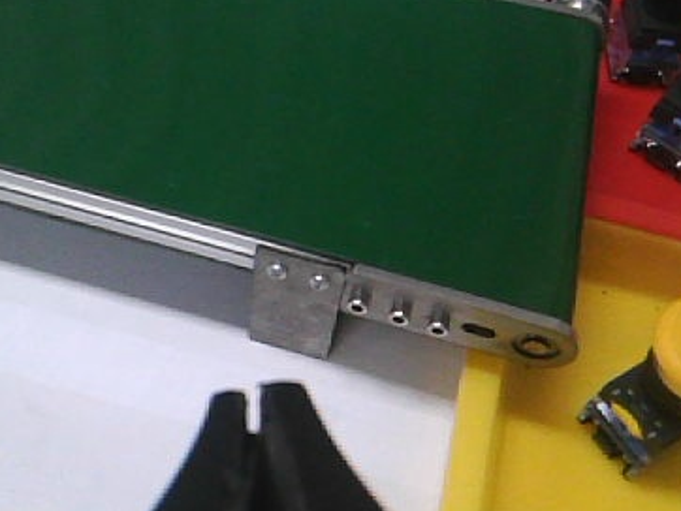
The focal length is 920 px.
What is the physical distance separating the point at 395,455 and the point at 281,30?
0.175 metres

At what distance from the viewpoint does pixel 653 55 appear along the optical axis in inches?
18.16

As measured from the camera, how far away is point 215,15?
37.7cm

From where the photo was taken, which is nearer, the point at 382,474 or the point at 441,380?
the point at 382,474

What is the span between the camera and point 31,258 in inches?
15.20

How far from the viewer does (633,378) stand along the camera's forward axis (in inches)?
13.56

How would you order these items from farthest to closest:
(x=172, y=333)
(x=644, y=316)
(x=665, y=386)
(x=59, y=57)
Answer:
(x=644, y=316)
(x=172, y=333)
(x=59, y=57)
(x=665, y=386)

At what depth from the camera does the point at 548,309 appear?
1.059ft

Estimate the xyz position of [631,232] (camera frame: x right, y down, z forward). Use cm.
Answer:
(11.9, -1.0, 39.6)

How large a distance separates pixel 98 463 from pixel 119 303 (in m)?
0.068

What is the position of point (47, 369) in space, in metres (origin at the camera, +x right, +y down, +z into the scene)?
(-0.116, 0.045, 0.361)

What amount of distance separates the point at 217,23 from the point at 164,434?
0.546 feet

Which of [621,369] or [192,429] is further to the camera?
[621,369]

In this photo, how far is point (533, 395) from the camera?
0.382 m

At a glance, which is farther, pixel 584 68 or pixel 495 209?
pixel 584 68

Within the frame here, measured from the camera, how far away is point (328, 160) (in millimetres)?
345

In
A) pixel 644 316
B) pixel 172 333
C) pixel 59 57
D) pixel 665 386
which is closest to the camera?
pixel 665 386

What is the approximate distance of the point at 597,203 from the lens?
0.399 metres

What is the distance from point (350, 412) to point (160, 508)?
288 millimetres

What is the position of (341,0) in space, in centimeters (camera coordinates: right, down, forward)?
(0.0, -10.8, 39.0)

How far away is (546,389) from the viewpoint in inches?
15.13

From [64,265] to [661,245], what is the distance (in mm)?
248

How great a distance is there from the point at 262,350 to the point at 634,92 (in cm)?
23.5
